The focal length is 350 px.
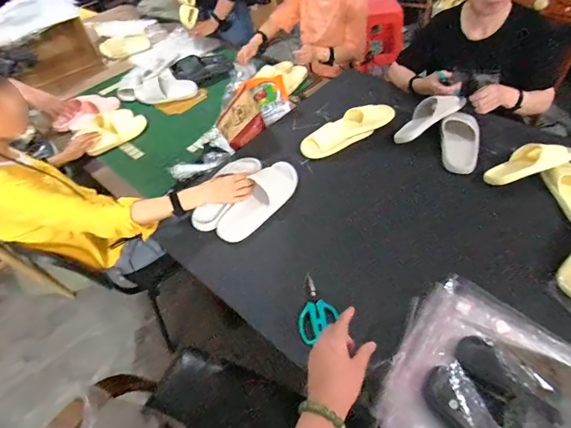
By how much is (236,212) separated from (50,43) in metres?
1.589

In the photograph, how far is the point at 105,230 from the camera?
0.918 m

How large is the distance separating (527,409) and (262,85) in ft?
3.597

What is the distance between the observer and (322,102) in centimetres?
149.8

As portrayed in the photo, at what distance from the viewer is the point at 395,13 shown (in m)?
2.265

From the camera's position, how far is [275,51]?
5.801ft

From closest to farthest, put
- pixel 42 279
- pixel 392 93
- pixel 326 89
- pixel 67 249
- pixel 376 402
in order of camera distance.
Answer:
pixel 376 402 < pixel 67 249 < pixel 392 93 < pixel 326 89 < pixel 42 279

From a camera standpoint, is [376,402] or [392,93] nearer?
[376,402]

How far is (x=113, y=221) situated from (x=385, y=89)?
104.9 cm

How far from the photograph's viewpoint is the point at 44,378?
1596 mm

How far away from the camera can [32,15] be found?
5.654ft

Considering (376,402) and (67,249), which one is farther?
(67,249)

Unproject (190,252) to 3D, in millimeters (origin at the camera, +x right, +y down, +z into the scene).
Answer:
(-255, 101, 988)

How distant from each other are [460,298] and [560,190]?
445mm

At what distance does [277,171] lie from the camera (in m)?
1.005

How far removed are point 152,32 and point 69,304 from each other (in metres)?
1.396

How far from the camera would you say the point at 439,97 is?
3.366ft

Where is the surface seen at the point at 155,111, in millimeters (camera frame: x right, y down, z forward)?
(-541, -438, 1502)

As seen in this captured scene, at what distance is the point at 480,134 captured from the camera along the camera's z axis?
0.975 metres

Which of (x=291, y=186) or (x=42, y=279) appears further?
(x=42, y=279)

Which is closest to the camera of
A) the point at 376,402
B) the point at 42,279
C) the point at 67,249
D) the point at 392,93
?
the point at 376,402

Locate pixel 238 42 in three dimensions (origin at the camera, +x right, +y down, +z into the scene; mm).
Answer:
(-253, -945, 1891)

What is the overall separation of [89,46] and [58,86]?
0.261 meters
